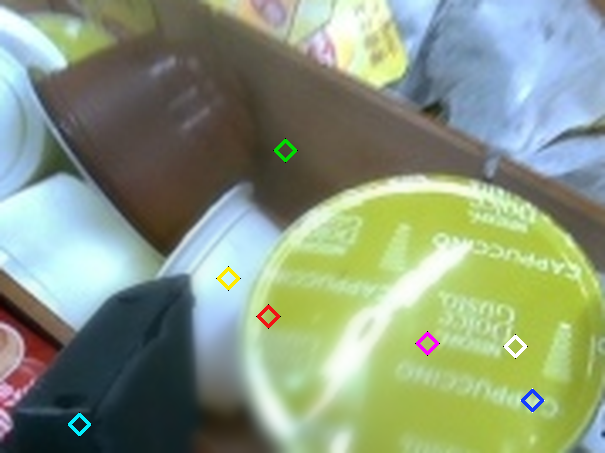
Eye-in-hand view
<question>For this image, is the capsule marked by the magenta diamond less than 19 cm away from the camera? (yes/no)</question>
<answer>yes</answer>
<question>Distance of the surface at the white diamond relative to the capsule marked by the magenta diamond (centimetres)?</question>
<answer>1.2 cm</answer>
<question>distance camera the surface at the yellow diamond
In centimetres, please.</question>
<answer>14.5 cm</answer>
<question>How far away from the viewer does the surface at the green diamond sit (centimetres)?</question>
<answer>16.4 cm</answer>
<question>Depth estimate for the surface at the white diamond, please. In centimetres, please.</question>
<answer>10.0 cm</answer>
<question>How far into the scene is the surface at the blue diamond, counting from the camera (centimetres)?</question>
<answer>9.5 cm</answer>
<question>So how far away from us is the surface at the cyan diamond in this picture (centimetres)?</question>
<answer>6.0 cm</answer>
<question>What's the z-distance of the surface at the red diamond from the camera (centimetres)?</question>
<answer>10.8 cm</answer>
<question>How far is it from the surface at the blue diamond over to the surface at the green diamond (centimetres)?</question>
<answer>8.6 cm</answer>
